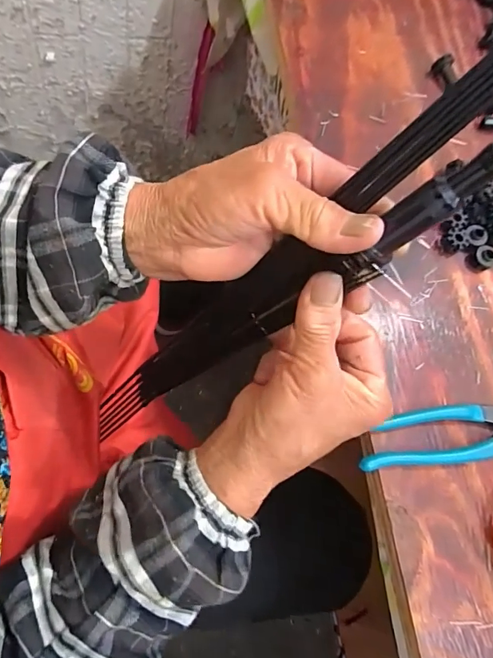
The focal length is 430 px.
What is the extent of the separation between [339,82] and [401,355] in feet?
0.893

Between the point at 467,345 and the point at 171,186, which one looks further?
the point at 467,345

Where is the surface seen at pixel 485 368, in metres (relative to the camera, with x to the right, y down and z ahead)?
(0.181, 0.034, 0.377)

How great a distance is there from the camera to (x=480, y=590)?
12.39 inches

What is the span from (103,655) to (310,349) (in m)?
0.203

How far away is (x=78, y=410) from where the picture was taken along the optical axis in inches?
16.08

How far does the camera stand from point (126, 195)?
0.238 meters

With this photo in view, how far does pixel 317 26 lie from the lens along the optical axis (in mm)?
458

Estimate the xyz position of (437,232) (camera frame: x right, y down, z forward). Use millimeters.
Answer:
(153, -78, 405)

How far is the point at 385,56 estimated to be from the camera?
47.0 cm

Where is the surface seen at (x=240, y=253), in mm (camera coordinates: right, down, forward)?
(-8, -41, 251)

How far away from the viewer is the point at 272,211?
21.1 centimetres

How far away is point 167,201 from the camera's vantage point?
230mm

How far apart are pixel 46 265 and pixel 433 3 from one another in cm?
51.5

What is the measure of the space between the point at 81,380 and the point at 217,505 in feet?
0.761

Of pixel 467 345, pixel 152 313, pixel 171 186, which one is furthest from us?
pixel 152 313

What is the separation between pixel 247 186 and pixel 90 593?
232 mm

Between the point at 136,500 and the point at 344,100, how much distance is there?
0.408 m

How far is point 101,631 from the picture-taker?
0.212m

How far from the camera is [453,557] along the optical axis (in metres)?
0.317

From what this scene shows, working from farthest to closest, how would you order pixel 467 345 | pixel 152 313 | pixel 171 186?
pixel 152 313 → pixel 467 345 → pixel 171 186

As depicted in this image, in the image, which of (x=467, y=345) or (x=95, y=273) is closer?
(x=95, y=273)
